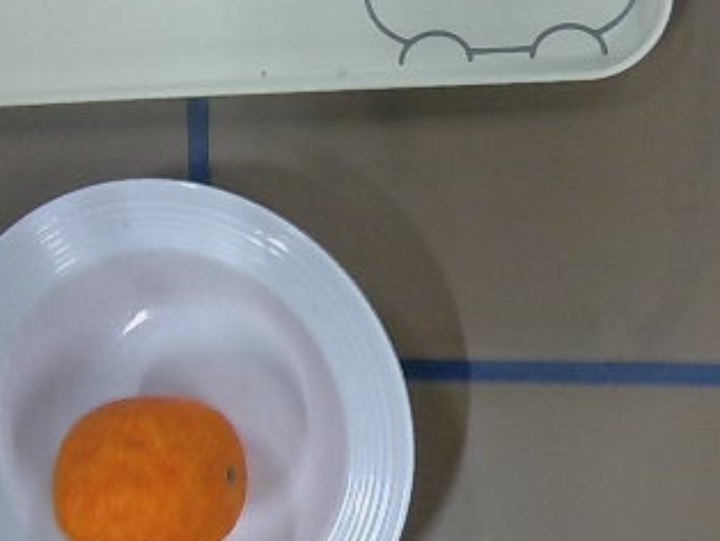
Prompt: Camera distance of the spot at <177, 193>, in inches? Number only.
Response: 17.9

Prompt: what is distance of the spot at <530, 33> to the camera
Give it in inches. Number only.
Response: 17.2

Prompt: Estimate the distance between the camera and the spot at <462, 140>. Give it in inches. Number only.
Response: 17.8

Prompt: Find the real distance, not the image one, between the spot at <679, 494> and the spot at <631, 301>. Give it in inches. Number only.
Response: 3.3

Prompt: Estimate the distance between the camera and the spot at <177, 241>. Give it in inches. Number only.
Response: 18.2

Prompt: What's the range from the camera to the spot at <631, 301>, in inches? Number only.
Response: 17.2

